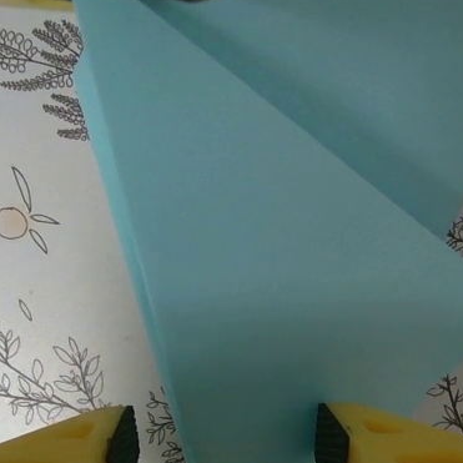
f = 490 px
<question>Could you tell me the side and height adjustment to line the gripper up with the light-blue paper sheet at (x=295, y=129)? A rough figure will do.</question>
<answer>right: 2 centimeters / up: 5 centimeters</answer>
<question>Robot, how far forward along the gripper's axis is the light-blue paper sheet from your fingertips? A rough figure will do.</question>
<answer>4 centimeters</answer>
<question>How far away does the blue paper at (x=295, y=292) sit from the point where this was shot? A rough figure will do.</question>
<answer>11 centimeters</answer>
